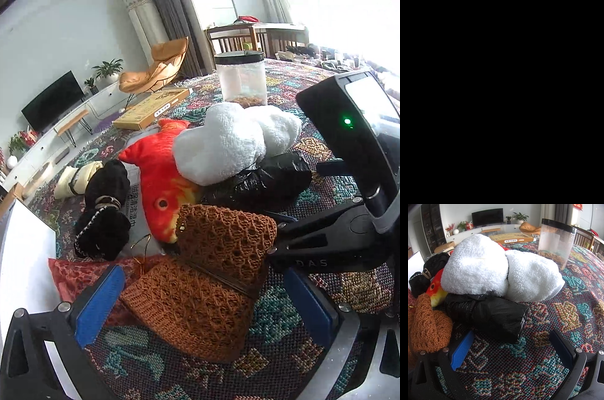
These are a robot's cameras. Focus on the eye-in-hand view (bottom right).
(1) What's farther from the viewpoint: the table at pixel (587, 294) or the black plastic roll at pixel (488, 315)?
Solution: From the camera's viewpoint, the farther of the table at pixel (587, 294) and the black plastic roll at pixel (488, 315) is the table.
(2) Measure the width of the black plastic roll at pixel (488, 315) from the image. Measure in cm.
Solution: The width across the black plastic roll at pixel (488, 315) works out to 3.9 cm.
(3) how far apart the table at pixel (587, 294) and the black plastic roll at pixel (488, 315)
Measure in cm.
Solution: Going straight from the table at pixel (587, 294) to the black plastic roll at pixel (488, 315) covers 19.9 cm.
